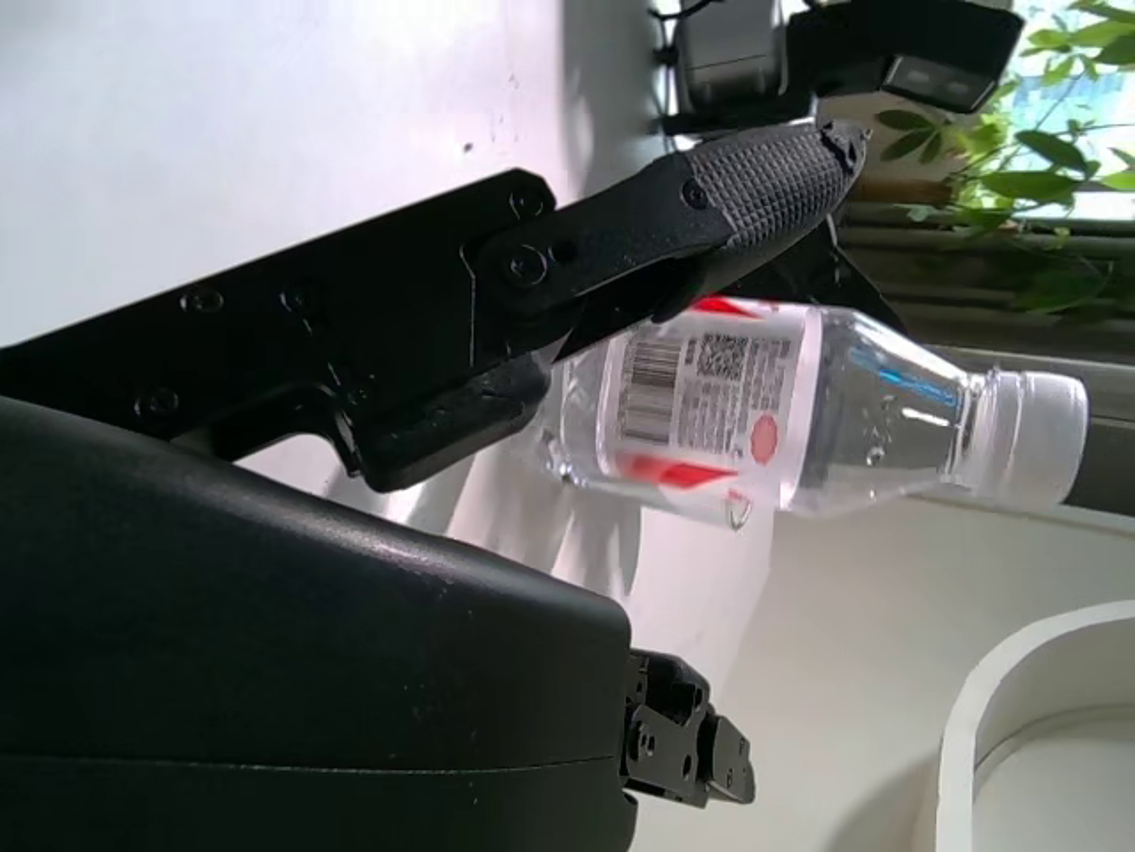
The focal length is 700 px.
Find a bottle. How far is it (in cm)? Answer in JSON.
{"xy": [798, 410], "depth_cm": 15.6}
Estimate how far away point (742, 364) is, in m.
0.159
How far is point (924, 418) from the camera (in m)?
0.157
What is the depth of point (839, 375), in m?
0.156
